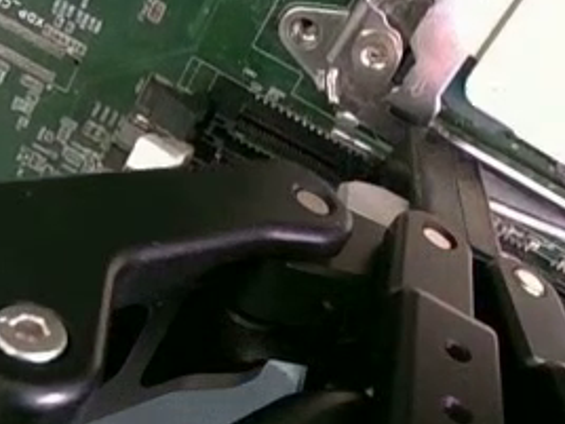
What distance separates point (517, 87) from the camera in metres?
0.144

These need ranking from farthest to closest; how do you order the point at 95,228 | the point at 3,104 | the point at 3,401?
the point at 3,104 → the point at 95,228 → the point at 3,401

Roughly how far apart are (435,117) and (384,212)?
0.033m

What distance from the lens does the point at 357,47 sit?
14.7 centimetres

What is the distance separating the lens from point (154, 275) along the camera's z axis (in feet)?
0.300

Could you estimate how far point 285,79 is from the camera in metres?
0.159

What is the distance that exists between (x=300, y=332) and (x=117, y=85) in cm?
7.7

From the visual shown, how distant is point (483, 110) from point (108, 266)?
0.085 metres

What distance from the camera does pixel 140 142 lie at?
5.87 inches

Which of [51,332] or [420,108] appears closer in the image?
[51,332]

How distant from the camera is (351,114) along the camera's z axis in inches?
6.15

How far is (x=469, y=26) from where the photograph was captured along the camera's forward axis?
0.142m

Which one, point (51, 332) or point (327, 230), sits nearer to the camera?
point (51, 332)

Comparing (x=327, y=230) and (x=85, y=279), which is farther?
(x=327, y=230)

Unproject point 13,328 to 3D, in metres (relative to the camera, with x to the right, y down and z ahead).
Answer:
(-0.023, 0.010, 0.074)

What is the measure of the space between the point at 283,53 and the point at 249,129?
0.015 meters

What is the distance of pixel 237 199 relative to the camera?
4.12 inches

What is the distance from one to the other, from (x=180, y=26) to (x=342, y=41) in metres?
0.031

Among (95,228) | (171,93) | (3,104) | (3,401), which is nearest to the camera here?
(3,401)

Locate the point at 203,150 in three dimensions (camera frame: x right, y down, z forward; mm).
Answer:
(-14, -11, 157)

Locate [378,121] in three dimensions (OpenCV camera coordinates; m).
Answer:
(0.018, -0.017, 0.157)

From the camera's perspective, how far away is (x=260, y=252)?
104 mm
